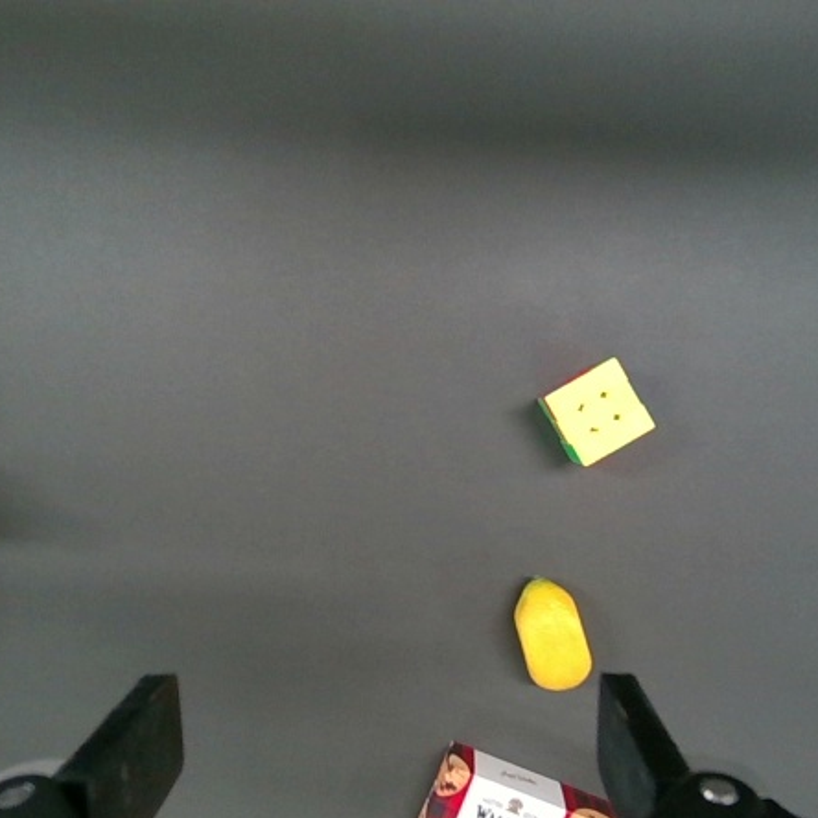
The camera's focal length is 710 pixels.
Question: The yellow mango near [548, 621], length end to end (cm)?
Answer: Roughly 8.3 centimetres

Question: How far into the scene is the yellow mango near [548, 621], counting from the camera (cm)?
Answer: Roughly 50.6 centimetres

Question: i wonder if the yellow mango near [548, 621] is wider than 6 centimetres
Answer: No

